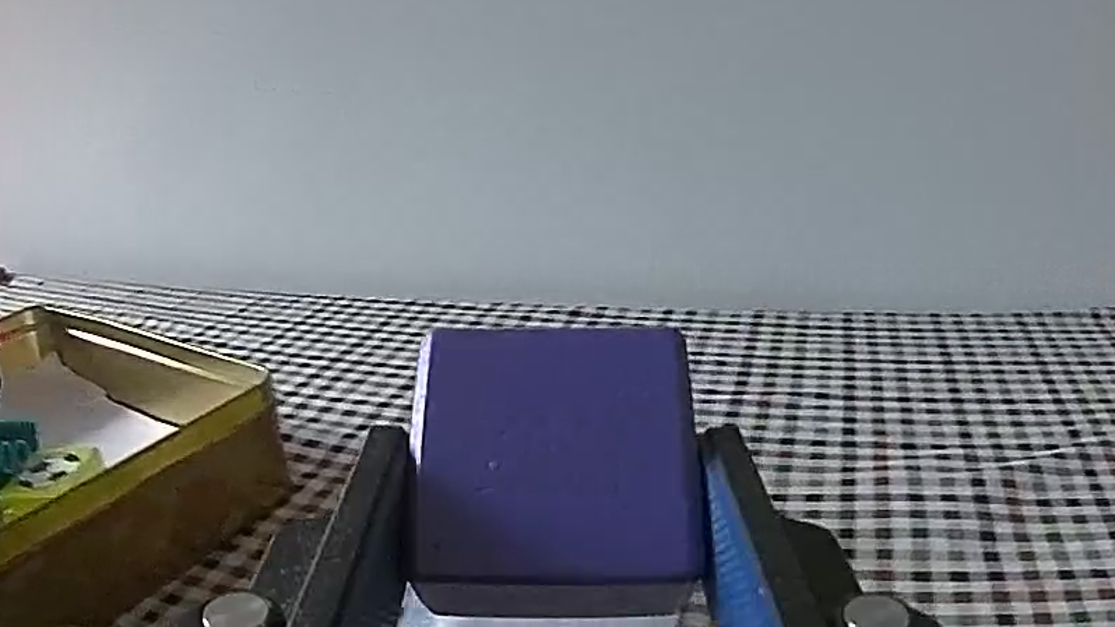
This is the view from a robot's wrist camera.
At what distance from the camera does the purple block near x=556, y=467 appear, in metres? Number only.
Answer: 0.107
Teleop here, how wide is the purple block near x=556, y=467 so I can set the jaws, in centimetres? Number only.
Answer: 3.6
